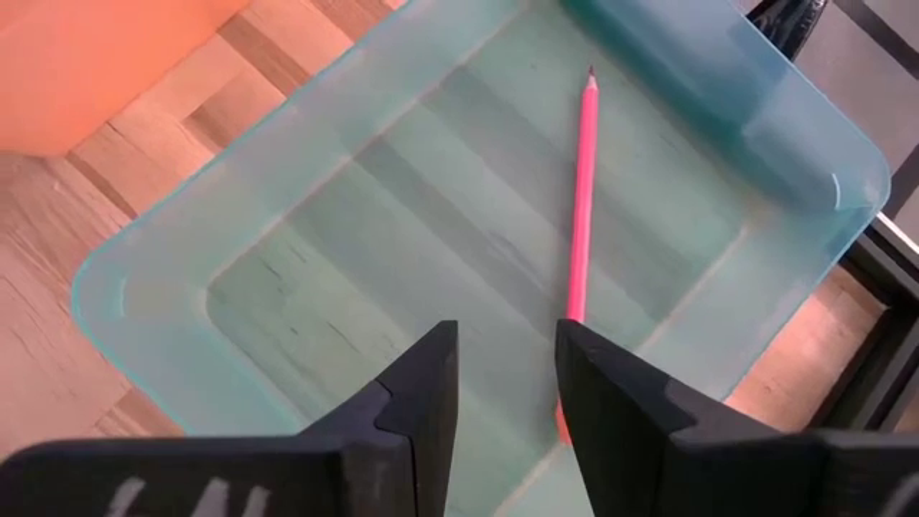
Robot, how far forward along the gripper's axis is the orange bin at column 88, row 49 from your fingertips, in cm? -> Approximately 9.7 cm
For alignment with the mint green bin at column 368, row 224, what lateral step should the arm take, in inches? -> Left 2.4 in
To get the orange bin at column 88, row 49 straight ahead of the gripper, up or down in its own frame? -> Up
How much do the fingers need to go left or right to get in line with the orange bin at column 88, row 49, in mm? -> Left 157 mm
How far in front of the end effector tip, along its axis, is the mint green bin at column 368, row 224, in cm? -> Approximately 12.1 cm
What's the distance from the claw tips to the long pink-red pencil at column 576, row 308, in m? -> Approximately 0.128 m
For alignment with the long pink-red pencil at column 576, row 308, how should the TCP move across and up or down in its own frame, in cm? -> Right 4.2 cm / down 4.8 cm
